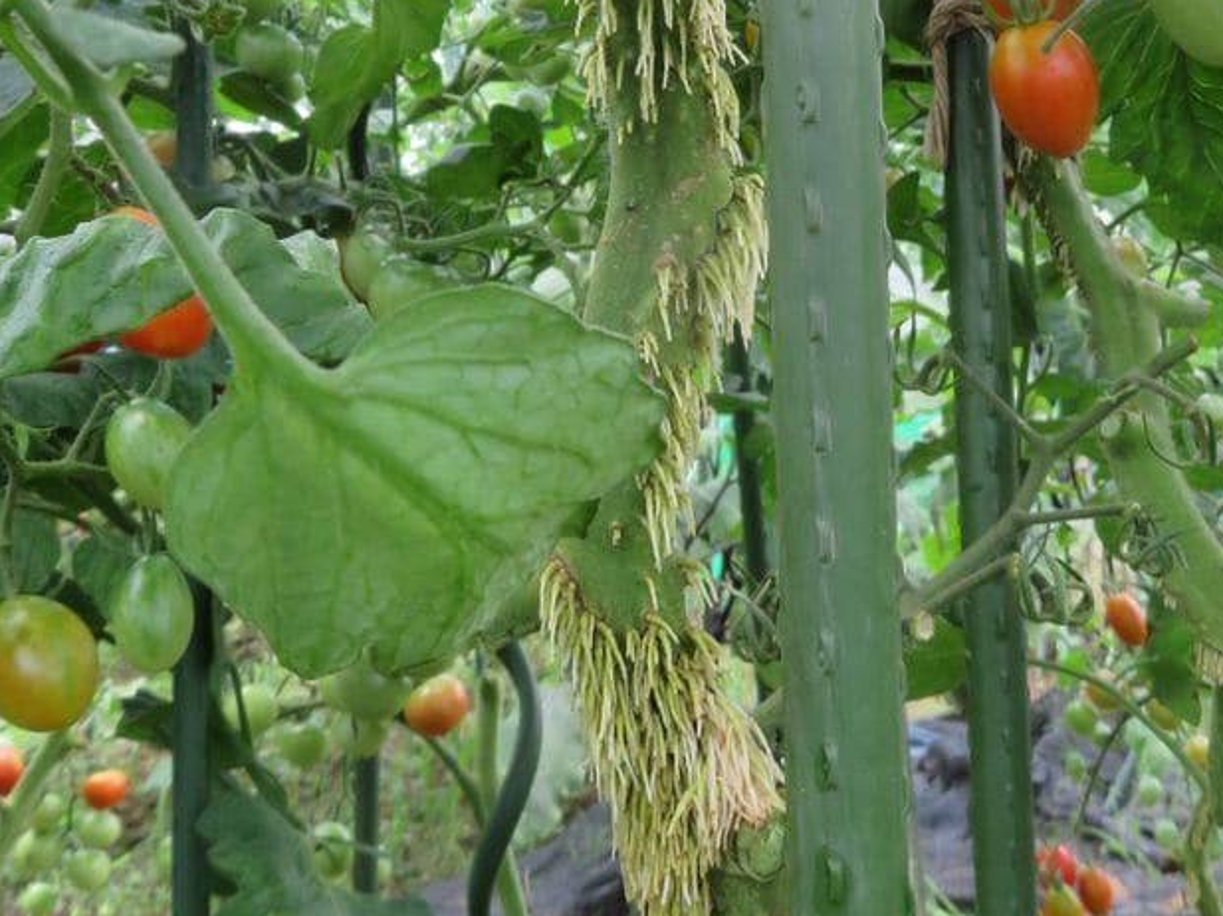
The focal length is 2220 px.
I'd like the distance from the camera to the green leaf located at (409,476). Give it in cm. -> 31.7
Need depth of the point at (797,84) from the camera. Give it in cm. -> 34.7
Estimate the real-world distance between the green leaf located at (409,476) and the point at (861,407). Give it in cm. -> 7.1
